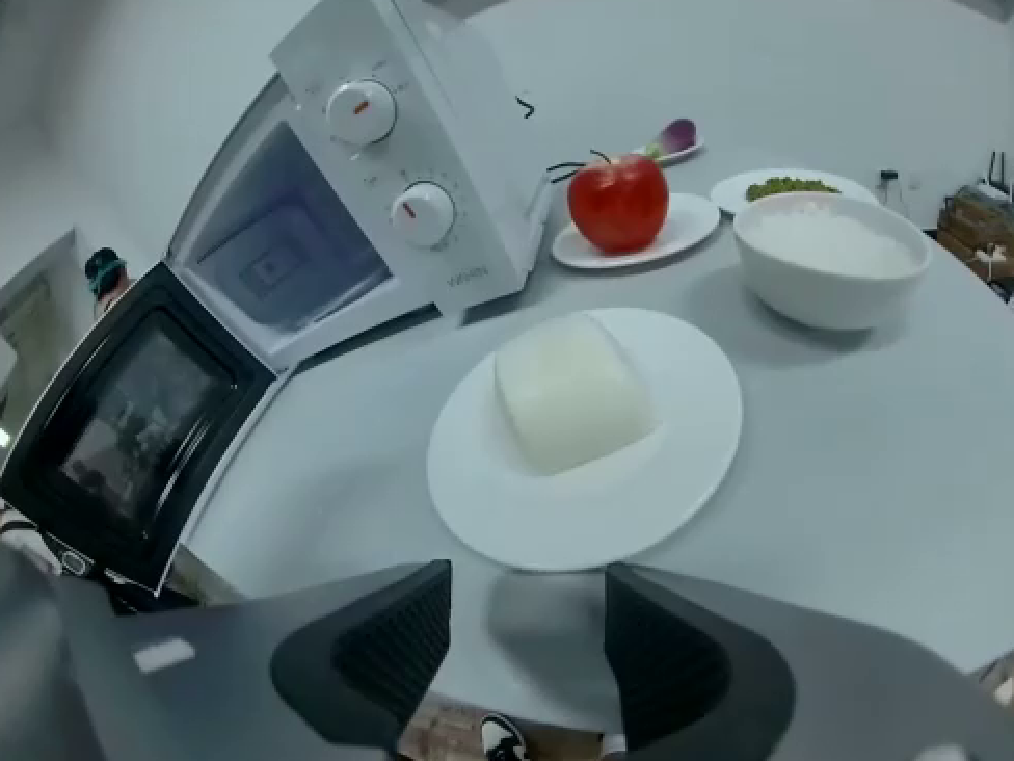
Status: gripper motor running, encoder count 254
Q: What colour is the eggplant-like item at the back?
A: Purple with a green end
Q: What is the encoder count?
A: 254
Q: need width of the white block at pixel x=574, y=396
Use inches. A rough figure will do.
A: 2
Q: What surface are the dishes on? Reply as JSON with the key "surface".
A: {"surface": "white table"}
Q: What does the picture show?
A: A gripper is over a table with an open microwave, a white block on a plate, a round red item on another plate, and a white bowl.
